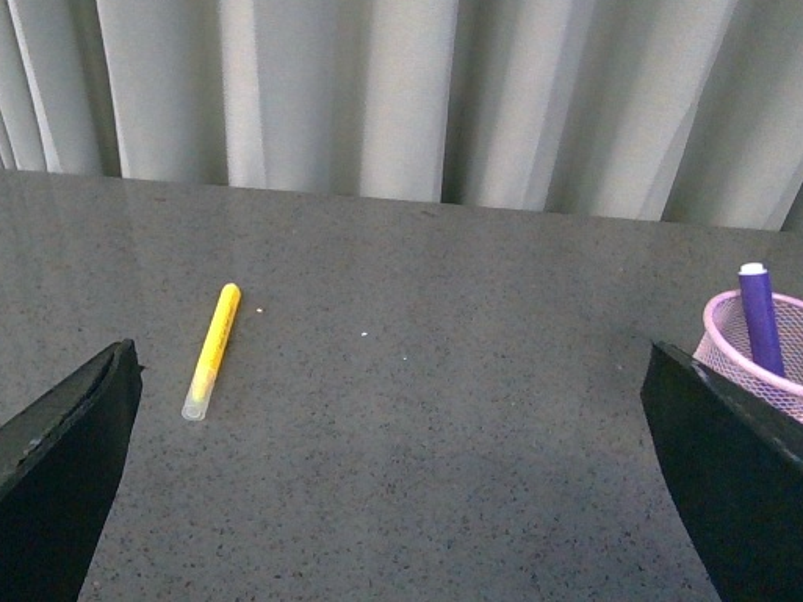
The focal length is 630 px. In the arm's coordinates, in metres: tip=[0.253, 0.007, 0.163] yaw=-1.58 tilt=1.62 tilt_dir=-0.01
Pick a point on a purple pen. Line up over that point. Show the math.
Purple pen: at (755, 280)
Going straight down, the gripper lands: below the picture
Gap right in the picture ~ 0.251 m
Gap up in the picture ~ 0.238 m
Picture right, in the arm's axes = (cos(yaw), sin(yaw)) = (cos(-1.58), sin(-1.58)) = (-0.009, -1.000)
Picture up, in the arm's axes = (-sin(yaw), cos(yaw)) = (1.000, -0.009)
Move = gap right * picture right + gap up * picture up = 0.251 * (-0.009, -1.000) + 0.238 * (1.000, -0.009) = (0.236, -0.253) m
Goal = tip + move = (0.253, 0.007) + (0.236, -0.253) = (0.489, -0.246) m
Distance to move = sqrt(0.236**2 + (-0.253)**2) = 0.346 m
Lined up before moving (within 0.02 m)? 0.346 >= 0.02, so no
